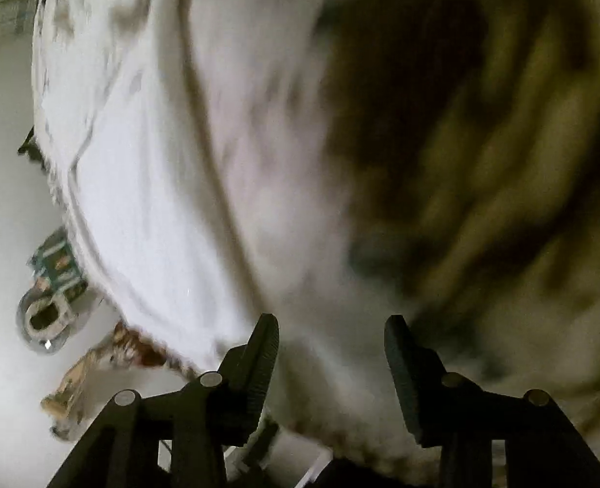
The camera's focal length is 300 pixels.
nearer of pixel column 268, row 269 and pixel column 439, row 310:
Pixel column 439, row 310.
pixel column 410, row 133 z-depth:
9cm.
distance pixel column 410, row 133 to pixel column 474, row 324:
8cm.
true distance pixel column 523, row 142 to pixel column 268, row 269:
14cm.
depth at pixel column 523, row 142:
6cm.
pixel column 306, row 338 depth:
17cm.
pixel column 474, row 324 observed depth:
10cm.
